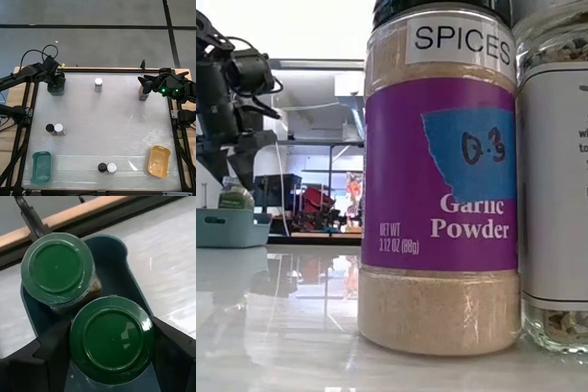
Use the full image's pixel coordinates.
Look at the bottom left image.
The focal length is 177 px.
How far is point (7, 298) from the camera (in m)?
0.22
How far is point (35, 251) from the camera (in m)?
0.10
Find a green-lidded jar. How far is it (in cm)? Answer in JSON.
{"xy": [111, 339], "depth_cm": 8.5}
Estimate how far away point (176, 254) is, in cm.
21.4
